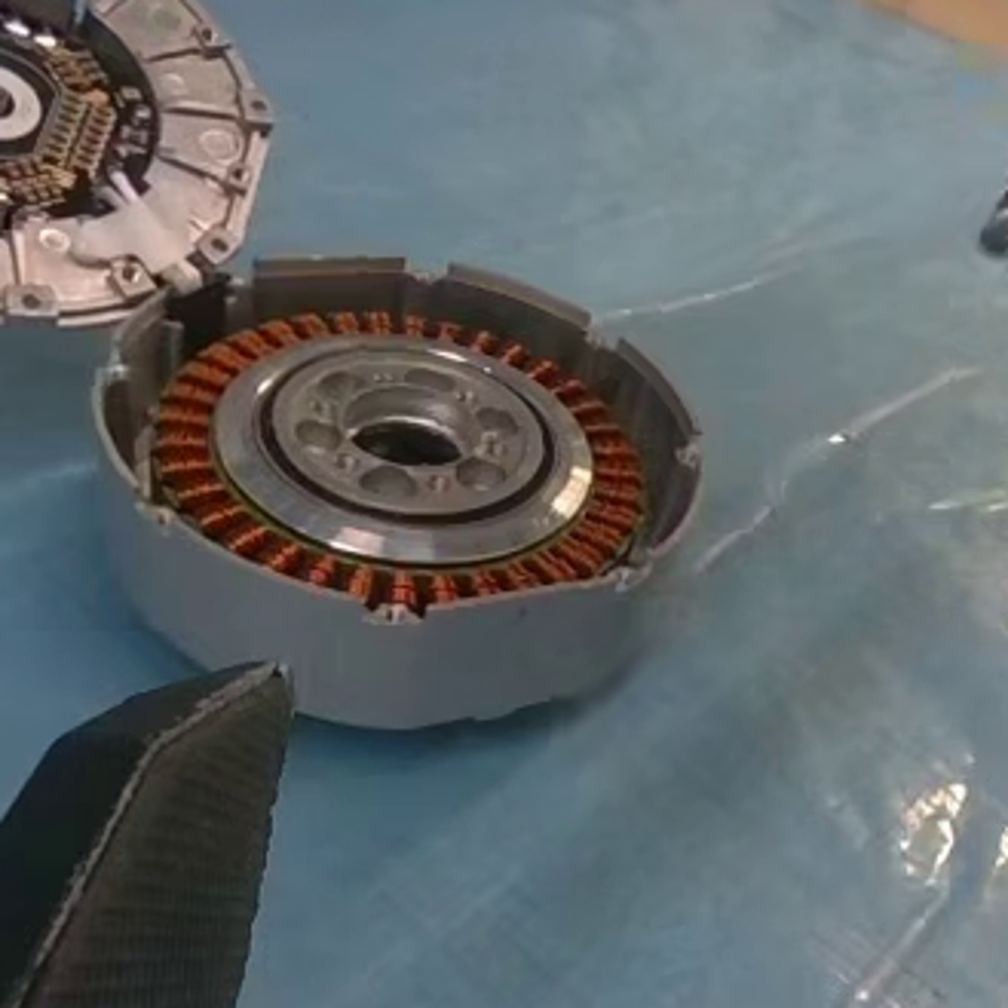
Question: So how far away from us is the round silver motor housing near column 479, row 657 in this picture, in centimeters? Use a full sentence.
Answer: Relative to the camera, the round silver motor housing near column 479, row 657 sits at a depth of 17 cm.

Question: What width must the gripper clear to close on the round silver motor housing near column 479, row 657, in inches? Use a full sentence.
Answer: The estimated width of the round silver motor housing near column 479, row 657 is 3 in.

